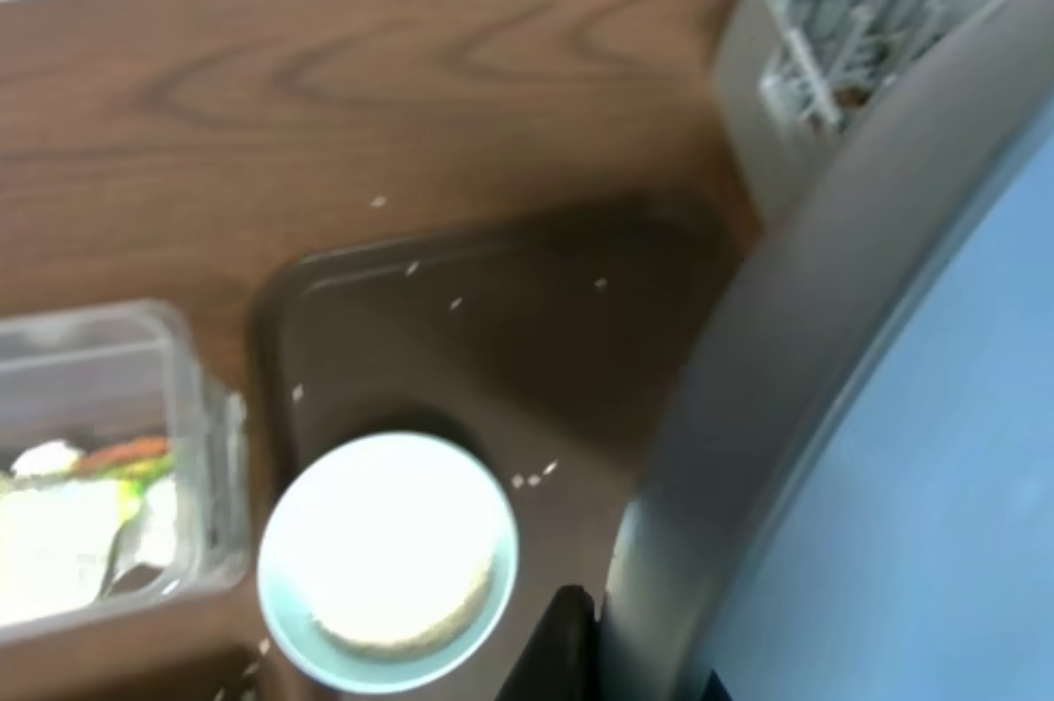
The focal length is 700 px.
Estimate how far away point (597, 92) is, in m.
0.494
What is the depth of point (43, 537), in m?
0.319
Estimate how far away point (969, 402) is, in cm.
12.2
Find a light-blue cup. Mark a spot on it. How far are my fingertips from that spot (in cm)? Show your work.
Where the fingertips would meet: at (605, 620), depth: about 9.5 cm
Light-blue cup: at (362, 674), depth: about 33.0 cm
Ahead = object depth - fingertip depth = 33.0 - 9.5 = 23.5 cm
Right of the fingertips: about -11.8 cm
Down from the fingertips: about 10.9 cm
Straight-line distance = sqrt(ahead^2 + right^2 + down^2) = sqrt(23.5^2 + (-11.8)^2 + 10.9^2) = 28.5 cm
